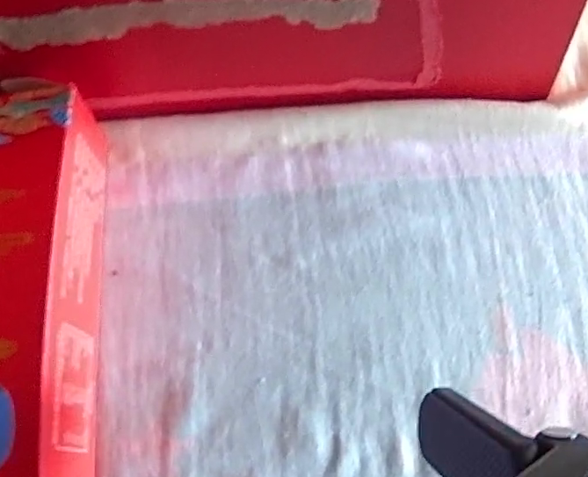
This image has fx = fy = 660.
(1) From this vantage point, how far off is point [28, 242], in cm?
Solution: 17.7 centimetres
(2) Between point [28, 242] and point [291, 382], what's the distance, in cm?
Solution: 9.1 centimetres
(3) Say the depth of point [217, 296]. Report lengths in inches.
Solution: 8.3 inches
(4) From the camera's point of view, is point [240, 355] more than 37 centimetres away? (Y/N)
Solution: N
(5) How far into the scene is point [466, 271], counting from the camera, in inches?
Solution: 8.3 inches
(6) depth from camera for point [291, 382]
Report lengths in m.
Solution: 0.202 metres
